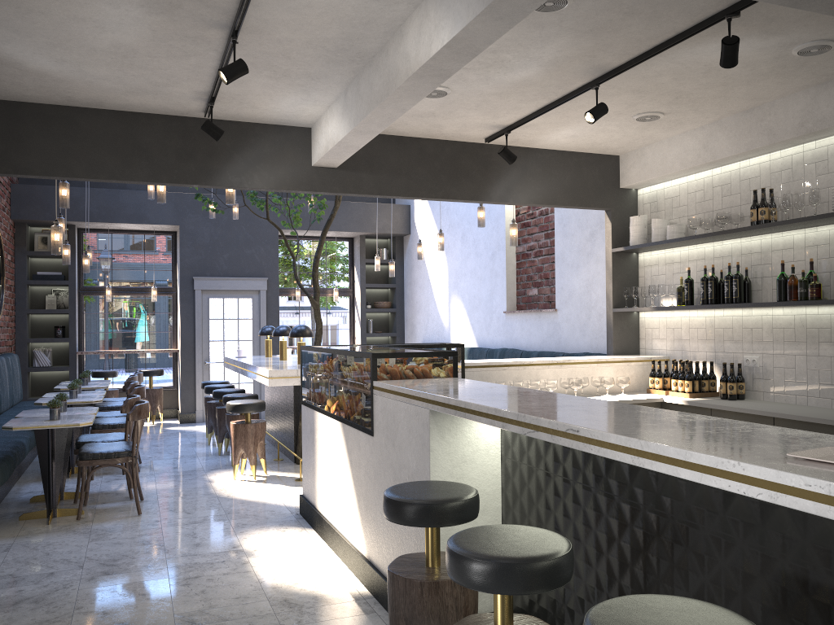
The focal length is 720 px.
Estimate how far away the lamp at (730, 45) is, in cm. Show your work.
Endpoints: (732, 18), (728, 68)
Actual size ≈ 25.3 cm
Size in the image = sqrt((732 - 728)^2 + (68 - 18)^2) = 50 px
Distance from the camera = focal length * actual size / size in the image = 720 * 25.3 / 50 = 364.3 cm
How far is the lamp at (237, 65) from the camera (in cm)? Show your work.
Endpoints: (232, 39), (247, 74)
Actual size ≈ 19.8 cm
Size in the image = sqrt((247 - 232)^2 + (74 - 39)^2) = 38 px
Distance from the camera = focal length * actual size / size in the image = 720 * 19.8 / 38 = 375.2 cm
